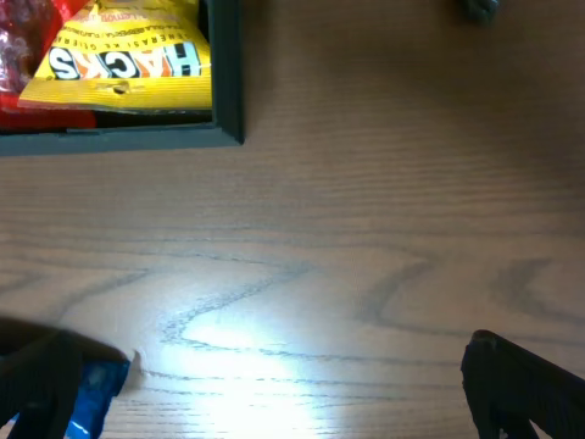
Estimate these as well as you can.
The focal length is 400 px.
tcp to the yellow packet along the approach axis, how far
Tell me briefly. Roughly 163 mm.
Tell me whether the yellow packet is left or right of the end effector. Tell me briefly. Looks like left.
